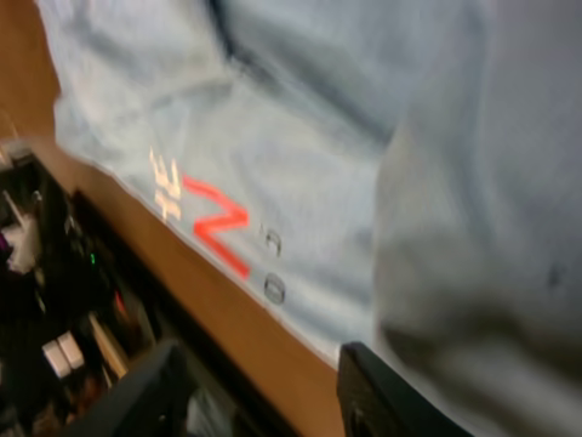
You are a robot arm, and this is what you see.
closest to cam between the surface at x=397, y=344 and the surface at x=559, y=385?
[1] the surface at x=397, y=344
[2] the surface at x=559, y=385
[2] the surface at x=559, y=385
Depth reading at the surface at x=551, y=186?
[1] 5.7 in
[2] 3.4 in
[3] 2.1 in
[2] 3.4 in
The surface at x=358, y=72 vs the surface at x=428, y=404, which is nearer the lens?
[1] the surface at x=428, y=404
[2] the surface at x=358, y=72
[1] the surface at x=428, y=404
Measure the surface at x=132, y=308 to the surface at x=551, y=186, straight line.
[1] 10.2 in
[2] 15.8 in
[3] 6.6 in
[2] 15.8 in
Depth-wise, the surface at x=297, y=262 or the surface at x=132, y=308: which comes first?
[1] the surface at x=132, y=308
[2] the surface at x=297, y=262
[2] the surface at x=297, y=262
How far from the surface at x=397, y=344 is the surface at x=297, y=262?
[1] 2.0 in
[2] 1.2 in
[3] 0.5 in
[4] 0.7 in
[1] 2.0 in
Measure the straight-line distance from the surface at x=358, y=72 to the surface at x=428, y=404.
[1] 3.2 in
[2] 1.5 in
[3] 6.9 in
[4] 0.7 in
[1] 3.2 in
